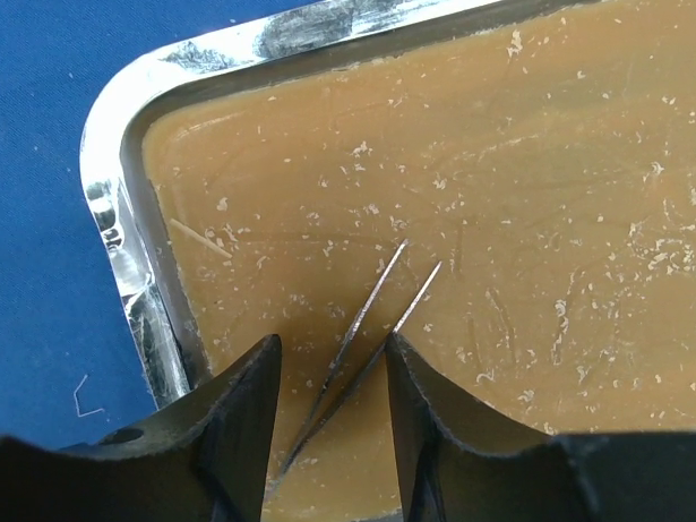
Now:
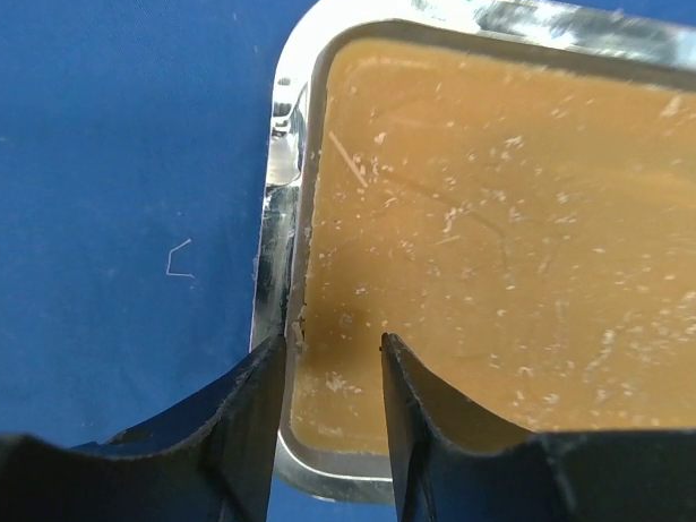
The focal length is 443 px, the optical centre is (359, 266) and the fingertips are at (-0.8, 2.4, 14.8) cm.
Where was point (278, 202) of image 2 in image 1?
[141, 310]
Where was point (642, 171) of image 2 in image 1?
[516, 121]
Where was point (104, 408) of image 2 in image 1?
out of view
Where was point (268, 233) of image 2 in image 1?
[145, 344]
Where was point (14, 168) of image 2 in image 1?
out of view
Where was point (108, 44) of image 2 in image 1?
out of view
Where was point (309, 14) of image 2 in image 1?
[90, 118]
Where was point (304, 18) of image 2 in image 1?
[87, 124]
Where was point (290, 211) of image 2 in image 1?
[157, 314]
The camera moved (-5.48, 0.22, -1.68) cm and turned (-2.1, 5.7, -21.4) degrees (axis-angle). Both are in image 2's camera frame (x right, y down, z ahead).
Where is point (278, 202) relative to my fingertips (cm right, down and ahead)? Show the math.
Match in image 1: (141, 310)
Lens distortion: small
Without the rotation = (141, 310) rotated by (2.1, -5.7, 21.4) degrees = (86, 200)
Shift in x = 86 − 278 = -192 px
Pixels from centre = 86 − 359 = -273 px
Depth = (focal length × move right − pixels from centre × move ahead) / shift = (443 × (-5.48) − (-273) × (-1.68)) / (-192) = (-2427.64 − 458.64) / (-192) = -2886.28 / (-192) = 15.0 cm
Right of the camera = (x − centre x) × depth / focal length = (278 − 359) × 15.0 / 443 = -2.7 cm
Down from the camera = (y − centre y) × depth / focal length = (202 − 266) × 15.0 / 443 = -2.2 cm
From the fingertips = (right, down, depth) − fingertips = (-2.7, -2.2, 15.0) − (-0.8, 2.4, 14.8) = (-1.9, -4.6, 0.2) cm
If I closed now, would that point be between the fingertips? no
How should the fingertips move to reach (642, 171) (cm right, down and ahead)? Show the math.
Match in image 1: (516, 121)
Lens distortion: small
Without the rotation = (516, 121) rotated by (2.1, -5.7, 21.4) degrees = (514, 167)
Shift in x = 514 − 642 = -128 px
Pixels from centre = 514 − 359 = 155 px
Depth = (focal length × move right − pixels from centre × move ahead) / shift = (443 × (-5.48) − 155 × (-1.68)) / (-128) = (-2427.64 − (-260.4)) / (-128) = -2167.24 / (-128) = 16.9 cm
Right of the camera = (x − centre x) × depth / focal length = (642 − 359) × 16.9 / 443 = 10.8 cm
Down from the camera = (y − centre y) × depth / focal length = (171 − 266) × 16.9 / 443 = -3.6 cm
From the fingertips = (right, down, depth) − fingertips = (10.8, -3.6, 16.9) − (-0.8, 2.4, 14.8) = (11.6, -6.0, 2.1) cm
If I closed now, would that point be between the fingertips? no
